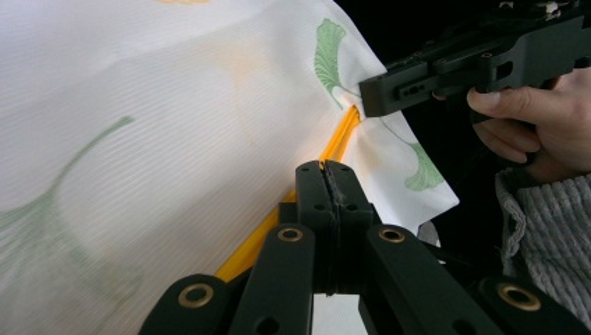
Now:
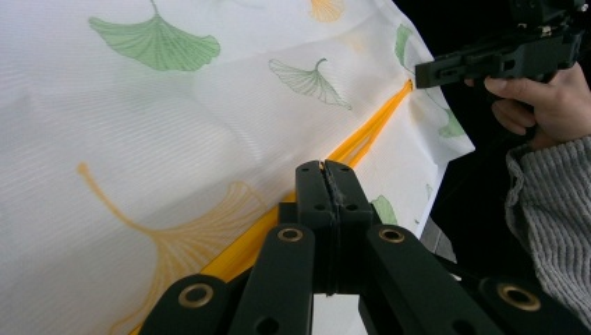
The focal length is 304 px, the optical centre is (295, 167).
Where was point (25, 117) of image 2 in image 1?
out of view
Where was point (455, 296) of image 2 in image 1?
on the gripper
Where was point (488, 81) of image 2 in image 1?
[473, 96]
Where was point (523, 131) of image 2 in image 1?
[523, 158]
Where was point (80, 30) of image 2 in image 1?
out of view
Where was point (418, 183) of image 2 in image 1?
hidden
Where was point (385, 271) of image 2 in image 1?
on the gripper
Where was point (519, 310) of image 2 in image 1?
on the gripper
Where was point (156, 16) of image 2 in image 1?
out of view
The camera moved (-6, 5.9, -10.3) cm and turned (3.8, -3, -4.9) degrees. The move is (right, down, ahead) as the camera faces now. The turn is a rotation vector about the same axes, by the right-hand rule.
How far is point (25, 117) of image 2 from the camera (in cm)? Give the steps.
In image 1: out of view, so can't triangulate
Estimated depth ≈ 9.8 cm
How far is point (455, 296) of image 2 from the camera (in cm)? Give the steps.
In image 1: it moves with the camera, so can't triangulate
Estimated depth ≈ 5.3 cm
